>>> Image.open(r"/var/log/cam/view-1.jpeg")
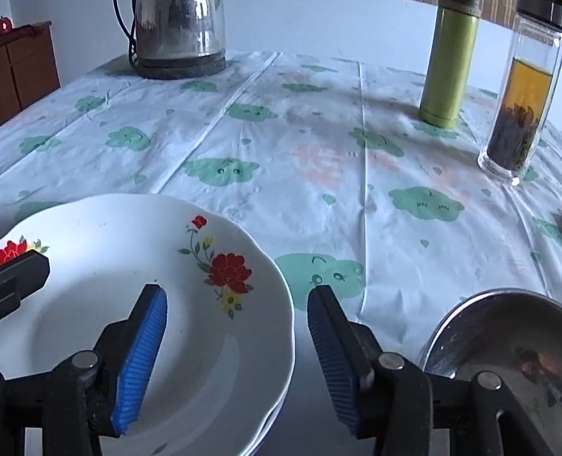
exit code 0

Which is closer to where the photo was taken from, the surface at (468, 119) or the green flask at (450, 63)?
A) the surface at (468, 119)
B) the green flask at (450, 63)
B
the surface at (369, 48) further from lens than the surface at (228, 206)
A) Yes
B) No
A
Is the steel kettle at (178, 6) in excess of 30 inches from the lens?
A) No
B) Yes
A
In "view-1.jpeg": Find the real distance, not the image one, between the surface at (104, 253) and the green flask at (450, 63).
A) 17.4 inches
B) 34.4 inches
A
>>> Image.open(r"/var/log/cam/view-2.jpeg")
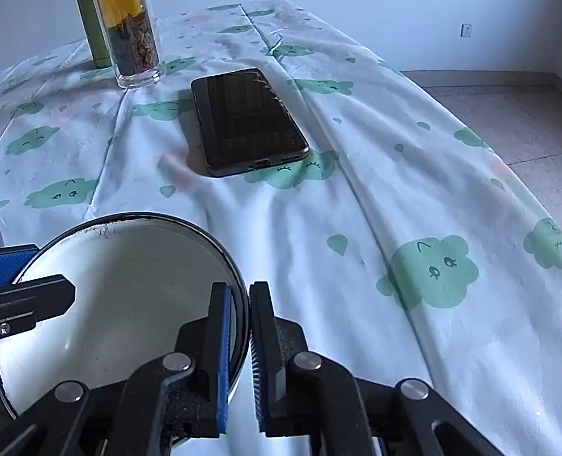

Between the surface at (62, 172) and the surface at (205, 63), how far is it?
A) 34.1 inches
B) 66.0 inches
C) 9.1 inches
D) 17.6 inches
C
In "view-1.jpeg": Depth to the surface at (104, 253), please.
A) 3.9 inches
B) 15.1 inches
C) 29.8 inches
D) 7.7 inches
D
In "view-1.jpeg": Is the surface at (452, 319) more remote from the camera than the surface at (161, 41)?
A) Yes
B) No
B
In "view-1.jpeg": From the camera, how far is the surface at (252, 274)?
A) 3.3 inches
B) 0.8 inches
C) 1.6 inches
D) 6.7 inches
D
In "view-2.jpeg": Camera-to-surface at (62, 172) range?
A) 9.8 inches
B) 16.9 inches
A
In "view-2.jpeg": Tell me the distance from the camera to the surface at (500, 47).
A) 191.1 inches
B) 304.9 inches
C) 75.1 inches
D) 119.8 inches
C
